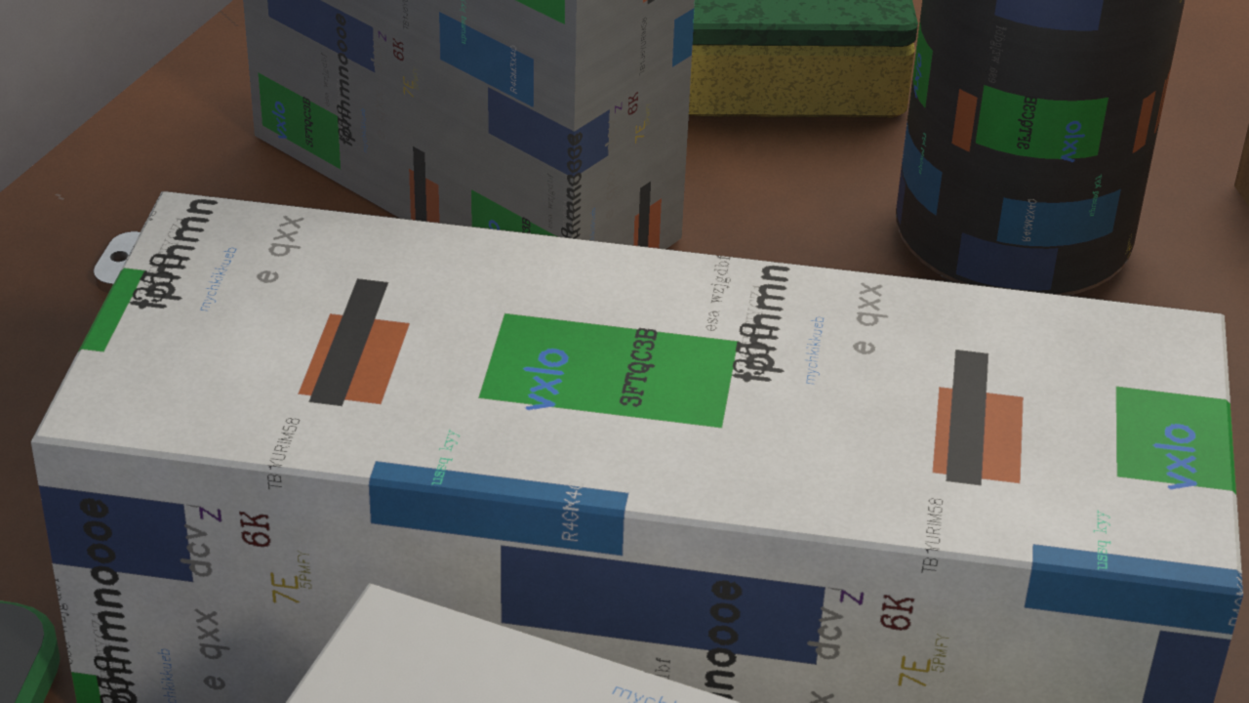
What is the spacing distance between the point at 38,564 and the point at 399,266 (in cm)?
9.5

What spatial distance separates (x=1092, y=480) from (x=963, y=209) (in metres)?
0.135

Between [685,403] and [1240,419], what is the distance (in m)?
0.154

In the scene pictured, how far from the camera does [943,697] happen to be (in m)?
0.382

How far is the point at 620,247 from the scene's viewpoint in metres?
0.419

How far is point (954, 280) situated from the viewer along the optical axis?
513 millimetres

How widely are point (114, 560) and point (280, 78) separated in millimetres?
174

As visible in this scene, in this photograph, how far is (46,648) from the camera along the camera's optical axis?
16.49 inches

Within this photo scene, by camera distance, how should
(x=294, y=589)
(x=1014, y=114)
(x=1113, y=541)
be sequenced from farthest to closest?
1. (x=1014, y=114)
2. (x=294, y=589)
3. (x=1113, y=541)

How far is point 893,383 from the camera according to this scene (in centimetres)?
39.3

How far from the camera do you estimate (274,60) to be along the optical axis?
534 mm

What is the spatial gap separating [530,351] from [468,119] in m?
0.113

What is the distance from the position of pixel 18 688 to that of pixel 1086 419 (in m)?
0.188

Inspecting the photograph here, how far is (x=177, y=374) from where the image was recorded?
38.9cm

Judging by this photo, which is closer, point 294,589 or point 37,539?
point 294,589

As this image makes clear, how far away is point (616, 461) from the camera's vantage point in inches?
14.80

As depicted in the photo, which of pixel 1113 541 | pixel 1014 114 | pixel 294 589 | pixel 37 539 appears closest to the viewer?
pixel 1113 541

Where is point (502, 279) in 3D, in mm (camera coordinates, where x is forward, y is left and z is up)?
(411, 21, 12)

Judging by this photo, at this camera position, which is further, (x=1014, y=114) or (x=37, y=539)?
(x=1014, y=114)

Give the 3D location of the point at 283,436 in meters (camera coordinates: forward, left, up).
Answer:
(0.378, 0.054, -0.014)

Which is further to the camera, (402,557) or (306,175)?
(306,175)

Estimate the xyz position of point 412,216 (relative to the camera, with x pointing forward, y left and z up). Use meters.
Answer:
(0.528, 0.047, 0.030)

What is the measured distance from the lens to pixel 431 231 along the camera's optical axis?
1.381 ft
